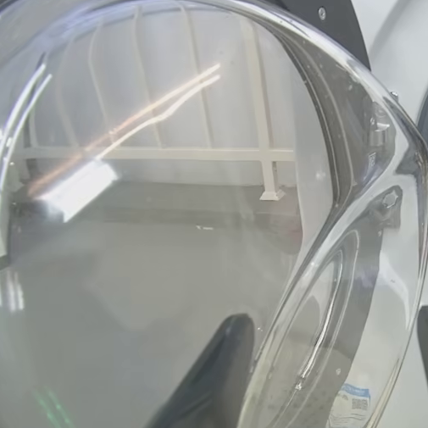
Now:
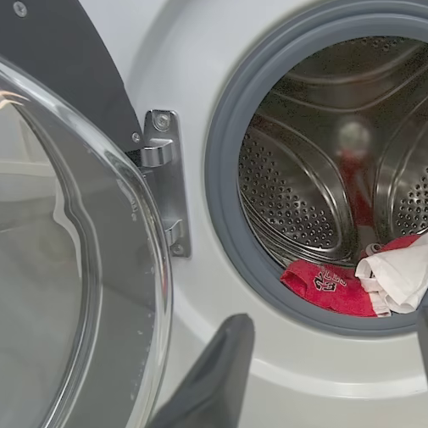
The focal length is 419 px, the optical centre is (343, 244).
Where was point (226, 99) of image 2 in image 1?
out of view
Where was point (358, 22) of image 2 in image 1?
out of view
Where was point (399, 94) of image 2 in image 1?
out of view
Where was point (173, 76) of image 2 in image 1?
[394, 62]
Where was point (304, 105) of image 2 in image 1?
out of view
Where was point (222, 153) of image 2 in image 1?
out of view
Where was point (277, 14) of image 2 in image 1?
out of view
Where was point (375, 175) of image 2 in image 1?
out of view
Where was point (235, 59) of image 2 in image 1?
out of view
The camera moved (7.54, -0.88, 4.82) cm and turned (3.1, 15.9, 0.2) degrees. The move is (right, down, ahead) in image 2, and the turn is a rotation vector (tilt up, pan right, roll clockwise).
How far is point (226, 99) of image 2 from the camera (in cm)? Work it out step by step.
Same point in image 1: out of view, so can't triangulate
Depth ~ 33.8 cm
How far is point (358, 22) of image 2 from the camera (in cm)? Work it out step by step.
Same point in image 1: out of view, so can't triangulate
Depth ~ 32.0 cm
